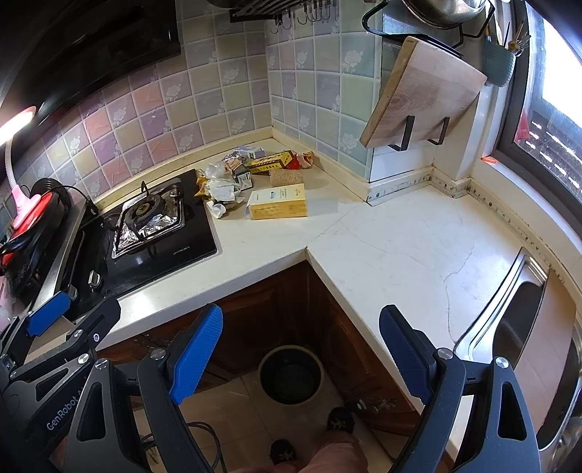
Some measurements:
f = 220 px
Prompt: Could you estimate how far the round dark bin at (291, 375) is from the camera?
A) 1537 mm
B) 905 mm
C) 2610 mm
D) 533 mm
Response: B) 905 mm

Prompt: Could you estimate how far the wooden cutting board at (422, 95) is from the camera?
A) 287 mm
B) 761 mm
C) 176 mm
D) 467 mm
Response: A) 287 mm

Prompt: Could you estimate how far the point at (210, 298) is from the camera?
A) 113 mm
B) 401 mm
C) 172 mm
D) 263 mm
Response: B) 401 mm

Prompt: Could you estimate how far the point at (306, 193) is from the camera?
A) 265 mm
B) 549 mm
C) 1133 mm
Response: B) 549 mm

